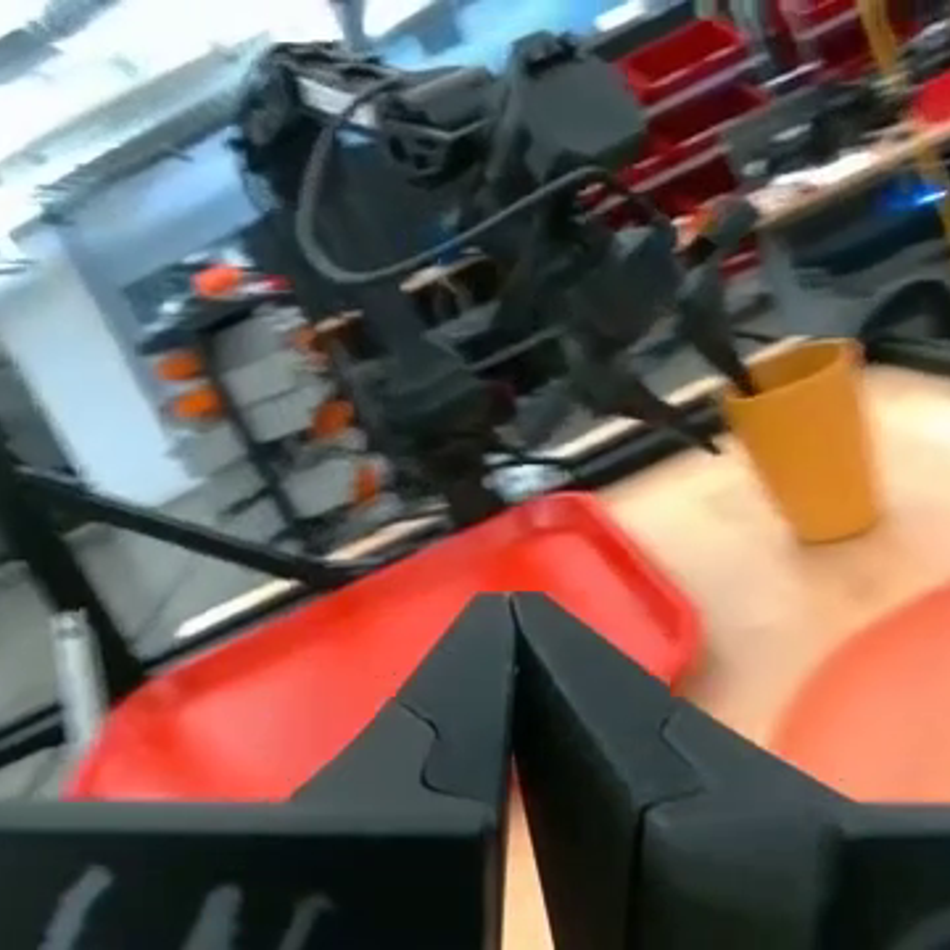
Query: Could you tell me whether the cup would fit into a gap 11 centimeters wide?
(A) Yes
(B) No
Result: A
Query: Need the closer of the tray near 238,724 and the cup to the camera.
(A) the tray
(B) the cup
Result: B
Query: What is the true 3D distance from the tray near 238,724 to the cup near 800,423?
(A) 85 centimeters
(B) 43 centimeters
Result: B
